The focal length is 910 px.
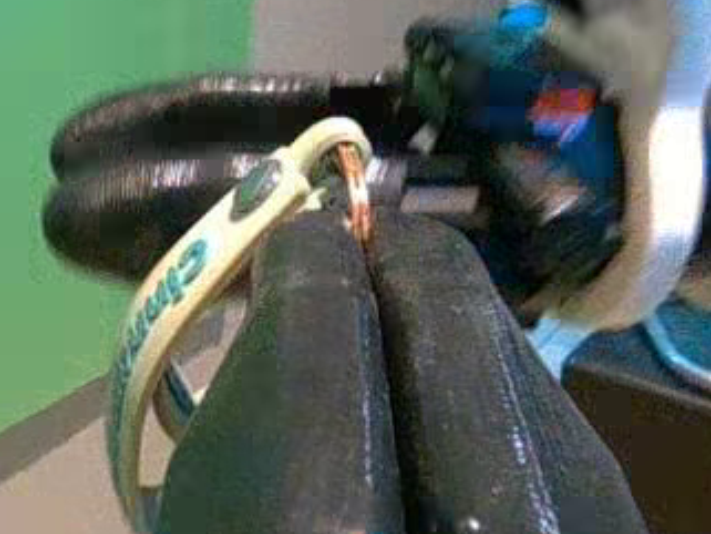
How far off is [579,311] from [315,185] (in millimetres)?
91

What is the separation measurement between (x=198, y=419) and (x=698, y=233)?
6.04 inches

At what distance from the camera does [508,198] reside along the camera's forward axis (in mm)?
160

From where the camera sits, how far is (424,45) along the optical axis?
0.568ft

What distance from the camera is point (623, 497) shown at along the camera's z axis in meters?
0.067

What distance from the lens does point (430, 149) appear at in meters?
0.174

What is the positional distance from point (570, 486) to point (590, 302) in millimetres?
126

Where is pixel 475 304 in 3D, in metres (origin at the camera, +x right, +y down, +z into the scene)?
(0.010, 0.003, 0.076)

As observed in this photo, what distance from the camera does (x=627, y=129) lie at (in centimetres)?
17.6

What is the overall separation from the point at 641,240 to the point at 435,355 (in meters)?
0.116

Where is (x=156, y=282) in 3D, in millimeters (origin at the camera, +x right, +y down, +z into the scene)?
(-26, 2, 116)

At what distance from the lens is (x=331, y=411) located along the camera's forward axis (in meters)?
0.064

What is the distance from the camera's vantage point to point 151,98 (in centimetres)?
16.7

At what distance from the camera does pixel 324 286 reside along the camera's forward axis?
77mm

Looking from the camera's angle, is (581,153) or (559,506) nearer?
(559,506)

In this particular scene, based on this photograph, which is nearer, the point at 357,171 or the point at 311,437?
the point at 311,437

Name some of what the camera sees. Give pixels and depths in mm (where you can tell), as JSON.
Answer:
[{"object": "pale lettered strap", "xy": [178, 313], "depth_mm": 108}, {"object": "small copper-coloured ring", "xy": [355, 191]}]

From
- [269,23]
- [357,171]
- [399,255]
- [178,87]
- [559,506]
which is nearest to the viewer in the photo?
[559,506]
